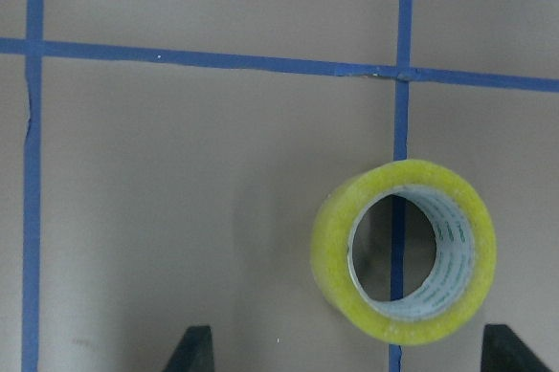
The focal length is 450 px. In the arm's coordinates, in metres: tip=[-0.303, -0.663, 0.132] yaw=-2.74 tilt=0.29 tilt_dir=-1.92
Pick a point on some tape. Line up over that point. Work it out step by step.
Tape: at (433, 311)
Spot straight below the gripper: (292, 286)
Offset right in the picture ≈ 0.081 m
Offset up in the picture ≈ -0.012 m
Picture right, in the arm's axes = (cos(yaw), sin(yaw)) = (cos(-2.74), sin(-2.74)) = (-0.920, -0.391)
Picture up, in the arm's axes = (-sin(yaw), cos(yaw)) = (0.391, -0.920)
Move = offset right · picture right + offset up · picture up = 0.081 · (-0.920, -0.391) + (-0.012) · (0.391, -0.920) = (-0.079, -0.021) m
Target = tip + move = (-0.303, -0.663) + (-0.079, -0.021) = (-0.382, -0.684) m
Distance to move = √((-0.079)² + (-0.021)²) = 0.082 m
Already lined up (within 0.02 m)? 0.082 ≥ 0.02, so no
